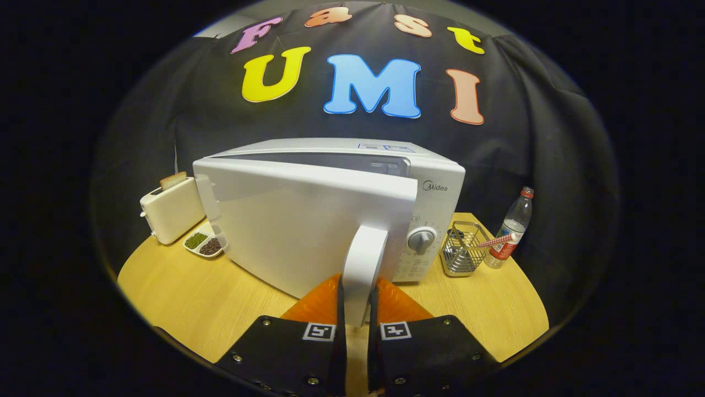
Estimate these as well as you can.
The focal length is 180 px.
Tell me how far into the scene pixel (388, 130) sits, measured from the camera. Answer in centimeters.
58
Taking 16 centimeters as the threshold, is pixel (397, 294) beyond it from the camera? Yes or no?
no
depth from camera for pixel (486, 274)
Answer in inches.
11
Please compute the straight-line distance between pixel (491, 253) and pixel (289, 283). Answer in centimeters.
39
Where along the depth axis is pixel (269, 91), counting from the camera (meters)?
0.50
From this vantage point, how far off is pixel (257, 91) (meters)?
0.50
